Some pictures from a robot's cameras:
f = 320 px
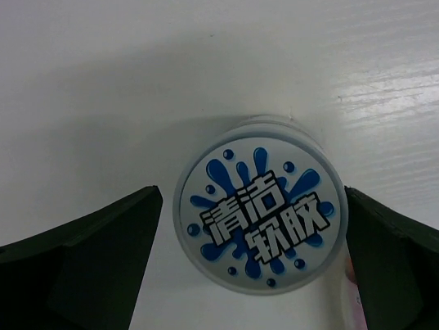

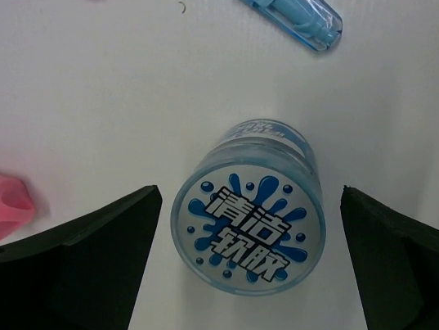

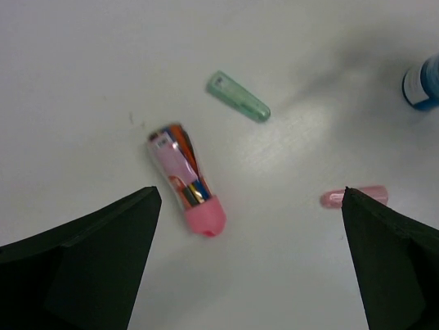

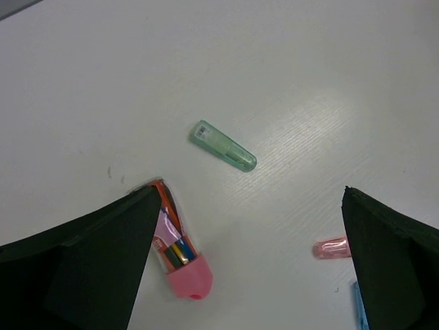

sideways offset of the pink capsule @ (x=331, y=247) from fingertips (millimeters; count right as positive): +90
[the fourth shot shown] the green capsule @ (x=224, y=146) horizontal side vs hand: left
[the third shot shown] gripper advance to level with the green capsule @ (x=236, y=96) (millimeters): 222
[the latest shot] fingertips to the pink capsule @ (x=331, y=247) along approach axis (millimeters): 79
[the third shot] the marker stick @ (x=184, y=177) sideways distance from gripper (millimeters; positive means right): -76
